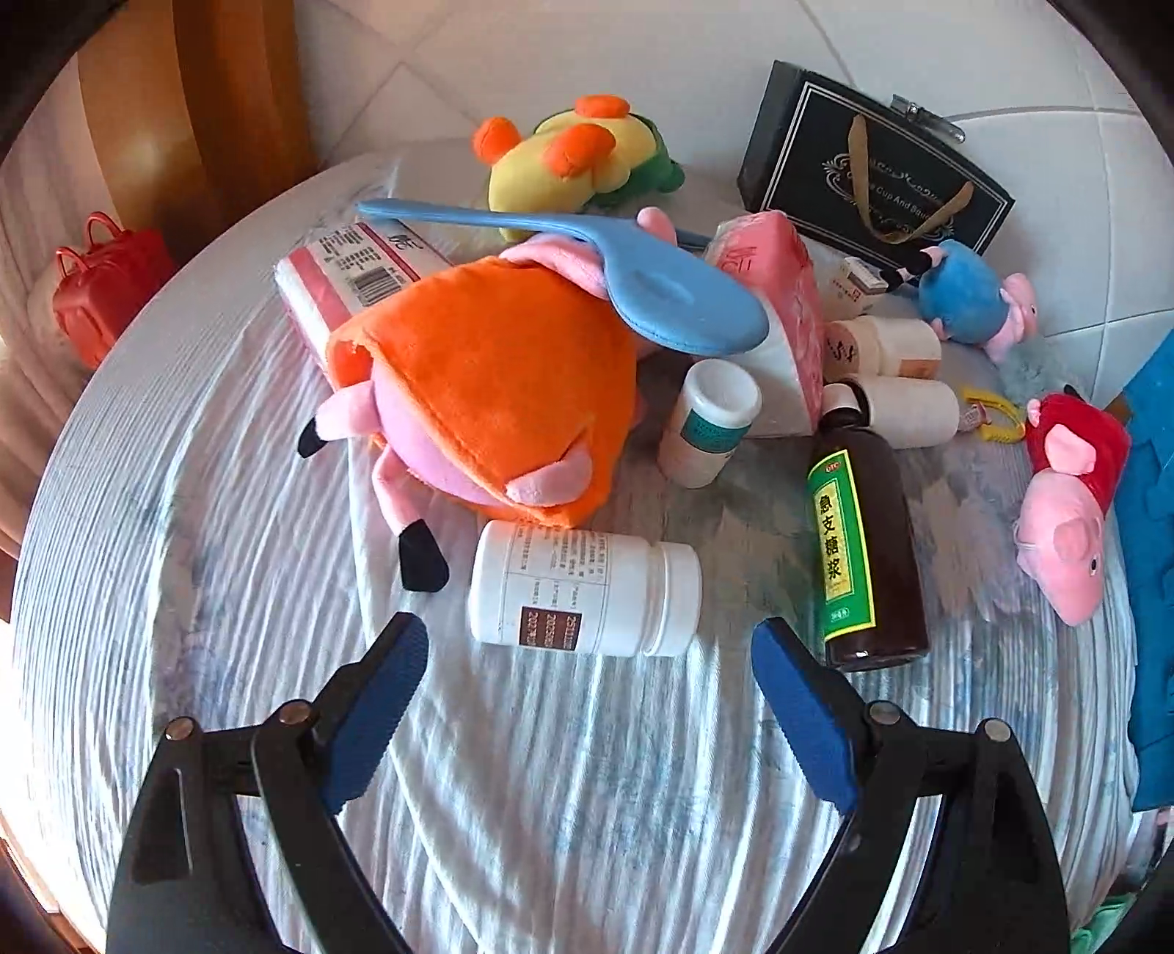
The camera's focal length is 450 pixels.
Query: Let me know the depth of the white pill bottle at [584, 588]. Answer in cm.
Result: 14 centimeters
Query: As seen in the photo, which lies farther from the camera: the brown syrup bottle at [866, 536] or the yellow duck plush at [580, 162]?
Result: the yellow duck plush
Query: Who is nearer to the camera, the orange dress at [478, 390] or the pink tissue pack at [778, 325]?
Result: the orange dress
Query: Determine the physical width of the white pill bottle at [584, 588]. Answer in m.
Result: 0.04 meters
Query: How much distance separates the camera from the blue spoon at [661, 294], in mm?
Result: 135 millimeters
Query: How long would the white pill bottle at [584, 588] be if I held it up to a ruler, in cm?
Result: 8 centimeters
